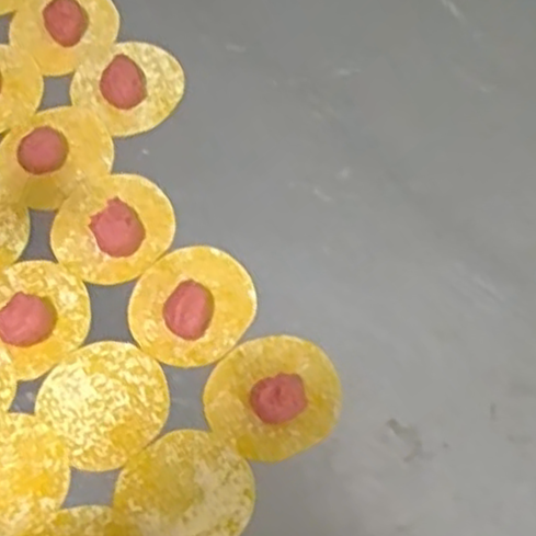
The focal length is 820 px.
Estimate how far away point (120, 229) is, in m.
0.558
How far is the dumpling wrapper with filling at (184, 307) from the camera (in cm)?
54.7
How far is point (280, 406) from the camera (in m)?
0.512
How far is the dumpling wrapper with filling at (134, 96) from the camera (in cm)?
61.7
